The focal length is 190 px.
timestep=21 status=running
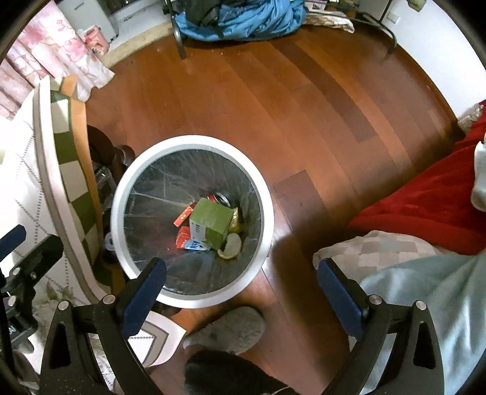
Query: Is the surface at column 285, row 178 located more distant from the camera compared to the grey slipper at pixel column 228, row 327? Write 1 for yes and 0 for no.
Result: 1
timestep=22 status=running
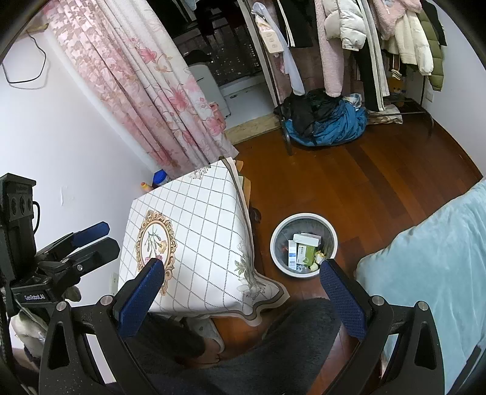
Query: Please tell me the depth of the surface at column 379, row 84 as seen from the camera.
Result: approximately 692 millimeters
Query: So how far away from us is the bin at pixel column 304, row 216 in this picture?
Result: approximately 692 millimeters
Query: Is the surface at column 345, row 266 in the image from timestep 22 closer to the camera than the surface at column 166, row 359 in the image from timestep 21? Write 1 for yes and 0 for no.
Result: 0
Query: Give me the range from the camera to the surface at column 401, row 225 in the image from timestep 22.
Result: approximately 719 millimeters
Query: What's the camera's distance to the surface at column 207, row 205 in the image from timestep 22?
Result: approximately 670 millimeters
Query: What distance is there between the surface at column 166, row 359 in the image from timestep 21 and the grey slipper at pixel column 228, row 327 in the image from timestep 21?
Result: approximately 227 millimeters
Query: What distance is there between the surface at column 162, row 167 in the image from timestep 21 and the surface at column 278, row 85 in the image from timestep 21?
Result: approximately 538 millimeters
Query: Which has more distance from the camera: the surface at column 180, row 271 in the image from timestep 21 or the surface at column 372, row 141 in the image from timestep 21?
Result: the surface at column 372, row 141 in the image from timestep 21
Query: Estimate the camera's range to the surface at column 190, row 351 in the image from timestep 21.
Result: approximately 406 millimeters
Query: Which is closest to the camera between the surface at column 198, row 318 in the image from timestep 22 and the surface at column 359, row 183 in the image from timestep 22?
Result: the surface at column 198, row 318 in the image from timestep 22
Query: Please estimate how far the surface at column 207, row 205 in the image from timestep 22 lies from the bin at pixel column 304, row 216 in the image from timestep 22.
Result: approximately 369 millimeters
